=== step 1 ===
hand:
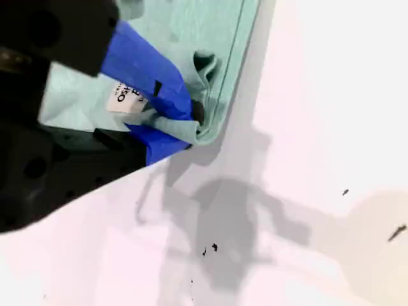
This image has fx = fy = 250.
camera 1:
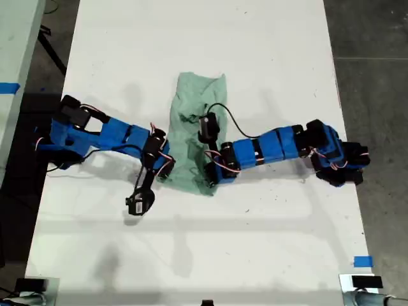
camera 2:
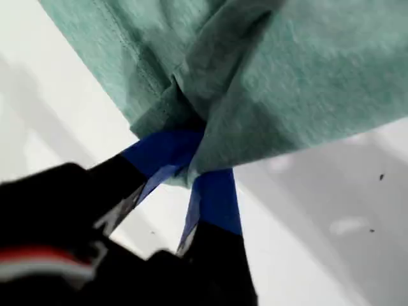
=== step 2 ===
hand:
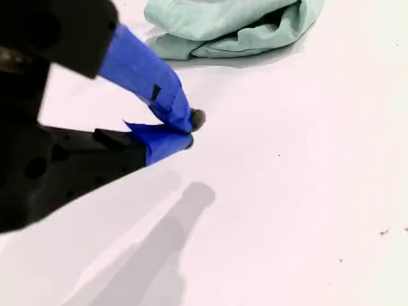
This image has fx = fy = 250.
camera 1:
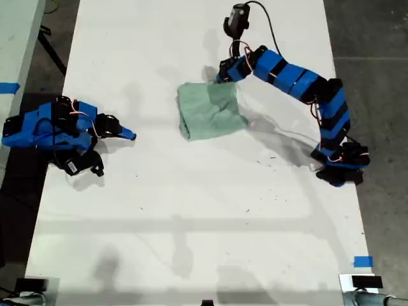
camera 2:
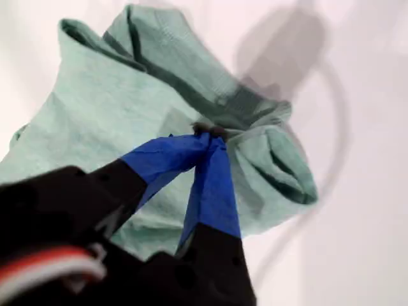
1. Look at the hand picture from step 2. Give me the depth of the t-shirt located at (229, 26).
15.5 cm
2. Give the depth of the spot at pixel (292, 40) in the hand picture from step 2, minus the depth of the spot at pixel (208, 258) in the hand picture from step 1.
2.5 cm
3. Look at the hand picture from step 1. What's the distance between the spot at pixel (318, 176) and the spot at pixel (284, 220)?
2.3 cm
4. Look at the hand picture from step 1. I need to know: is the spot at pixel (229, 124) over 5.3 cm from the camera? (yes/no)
yes
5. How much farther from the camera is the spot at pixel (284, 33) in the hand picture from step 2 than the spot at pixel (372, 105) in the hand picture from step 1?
5.7 cm
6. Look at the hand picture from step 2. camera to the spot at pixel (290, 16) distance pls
15.0 cm
